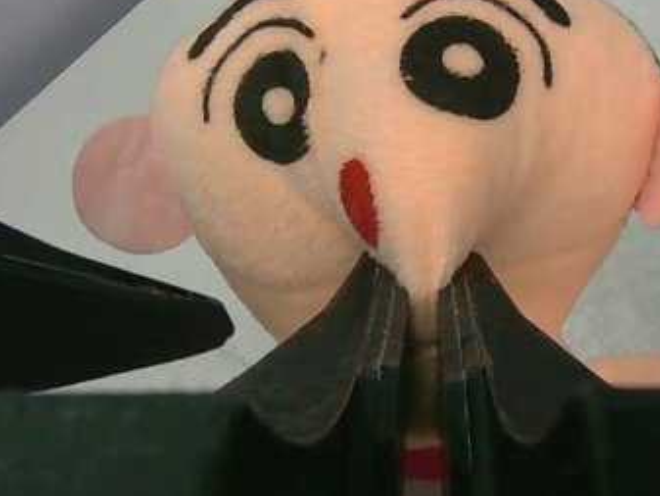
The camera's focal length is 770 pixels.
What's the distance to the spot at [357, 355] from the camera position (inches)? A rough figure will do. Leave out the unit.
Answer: 4
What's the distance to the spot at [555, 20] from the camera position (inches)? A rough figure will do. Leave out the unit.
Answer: 5
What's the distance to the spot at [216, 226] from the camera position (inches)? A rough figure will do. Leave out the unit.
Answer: 6
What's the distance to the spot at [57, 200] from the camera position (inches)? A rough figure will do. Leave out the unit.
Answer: 22
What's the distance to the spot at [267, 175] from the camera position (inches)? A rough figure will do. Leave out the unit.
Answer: 6
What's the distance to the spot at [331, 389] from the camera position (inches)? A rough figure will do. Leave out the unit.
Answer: 3
